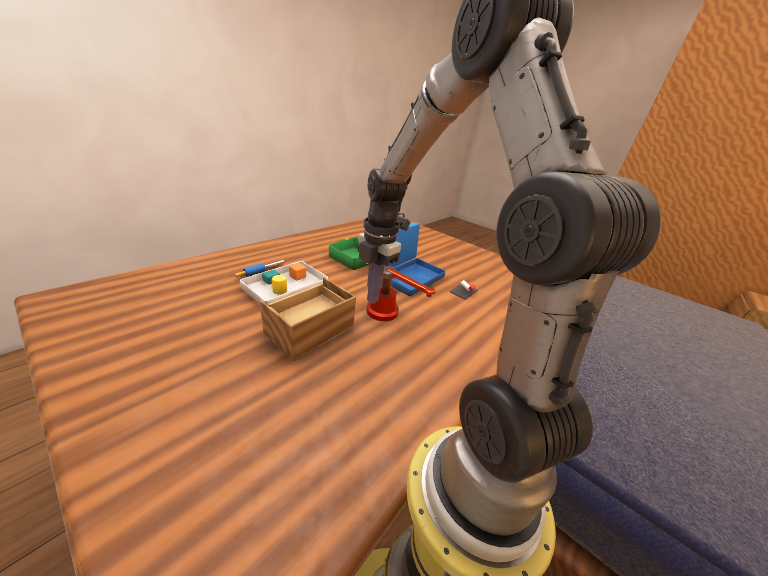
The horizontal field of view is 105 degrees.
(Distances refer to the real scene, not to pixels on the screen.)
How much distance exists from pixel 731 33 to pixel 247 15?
2.797 meters

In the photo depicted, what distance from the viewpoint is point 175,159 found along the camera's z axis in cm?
167.1

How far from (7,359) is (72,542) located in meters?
1.838

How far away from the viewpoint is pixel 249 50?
171.8 cm

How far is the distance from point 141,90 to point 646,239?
2080 millimetres

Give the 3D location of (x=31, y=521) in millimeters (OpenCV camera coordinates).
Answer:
(-1134, 751, 952)

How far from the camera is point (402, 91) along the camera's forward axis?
2.740 metres

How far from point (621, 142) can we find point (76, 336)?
4.272m

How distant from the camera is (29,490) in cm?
102.0

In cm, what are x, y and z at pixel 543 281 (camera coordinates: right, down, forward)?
(11.3, -0.5, 20.9)

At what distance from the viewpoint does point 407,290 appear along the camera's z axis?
35.95 inches

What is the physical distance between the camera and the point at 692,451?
914 mm

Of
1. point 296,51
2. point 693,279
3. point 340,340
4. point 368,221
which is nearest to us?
point 368,221

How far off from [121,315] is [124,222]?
4.255 ft

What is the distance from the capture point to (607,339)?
1378 millimetres

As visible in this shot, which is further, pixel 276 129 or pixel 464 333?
pixel 276 129

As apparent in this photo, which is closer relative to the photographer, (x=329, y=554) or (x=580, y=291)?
(x=580, y=291)

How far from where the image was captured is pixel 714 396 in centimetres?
113.6

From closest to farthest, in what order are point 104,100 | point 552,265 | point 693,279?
point 552,265 < point 104,100 < point 693,279

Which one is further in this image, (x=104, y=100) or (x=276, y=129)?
(x=276, y=129)

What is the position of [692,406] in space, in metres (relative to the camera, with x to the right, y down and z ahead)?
(1.123, 0.431, 1.077)

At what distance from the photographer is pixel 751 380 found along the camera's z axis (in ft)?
4.092

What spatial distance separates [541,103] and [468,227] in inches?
164.42
